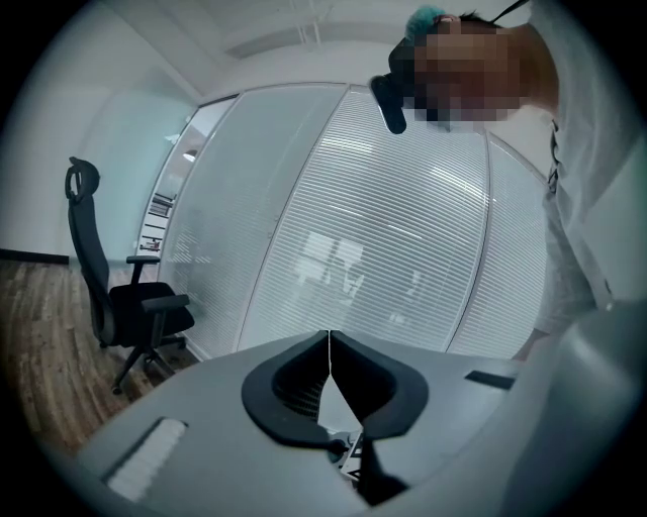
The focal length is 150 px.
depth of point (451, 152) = 66.6 centimetres
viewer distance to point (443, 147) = 67.6 centimetres
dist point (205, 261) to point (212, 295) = 24.5 centimetres
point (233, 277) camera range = 85.0 centimetres
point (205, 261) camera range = 90.4 centimetres
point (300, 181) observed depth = 80.9 centimetres
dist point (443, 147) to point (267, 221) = 116.3 centimetres
